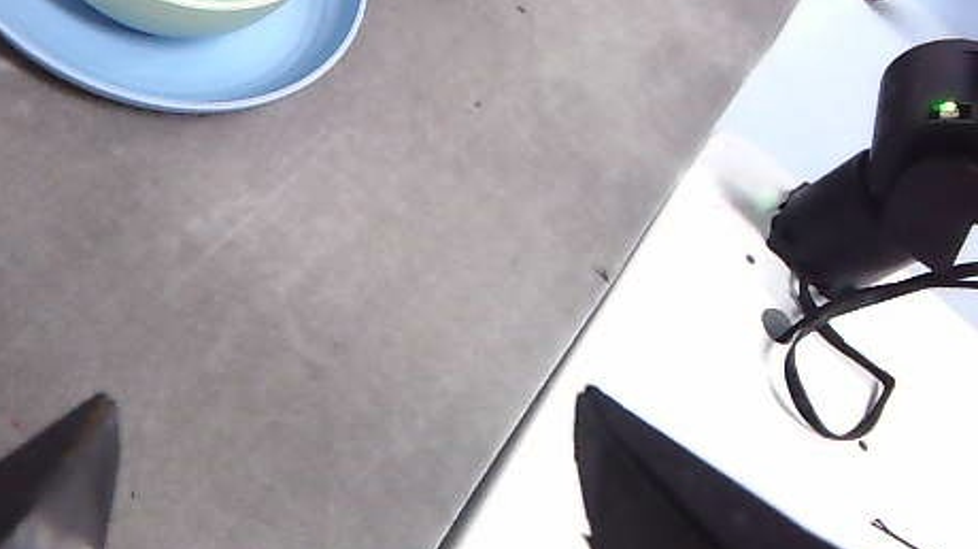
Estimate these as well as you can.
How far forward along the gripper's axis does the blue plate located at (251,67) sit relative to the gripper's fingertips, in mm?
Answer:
~334 millimetres.
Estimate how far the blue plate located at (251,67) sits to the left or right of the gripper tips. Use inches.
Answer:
2 inches to the left.
